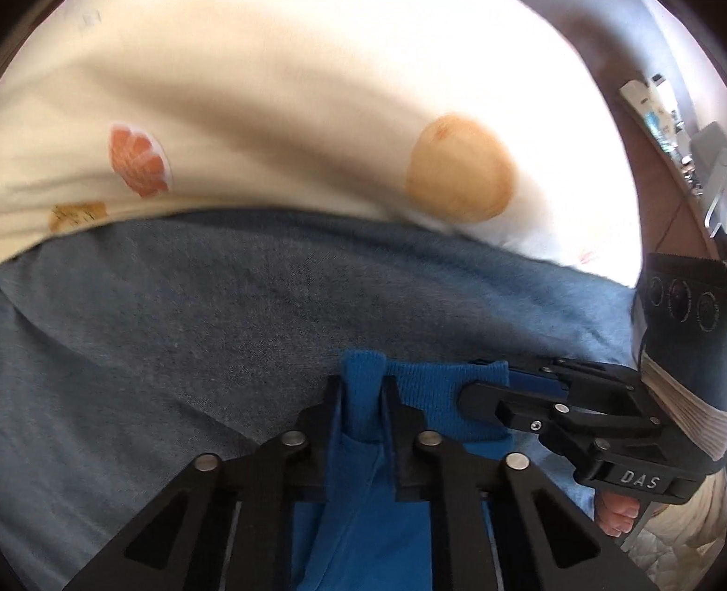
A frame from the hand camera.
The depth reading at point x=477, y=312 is 12.9cm.
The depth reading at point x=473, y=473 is 6.0cm.
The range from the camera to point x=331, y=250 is 12.0cm.
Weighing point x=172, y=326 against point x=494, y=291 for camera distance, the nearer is point x=172, y=326.
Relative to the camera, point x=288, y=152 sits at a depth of 9.1cm.
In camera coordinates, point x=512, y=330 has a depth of 13.7cm.
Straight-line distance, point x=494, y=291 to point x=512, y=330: 2.3cm.
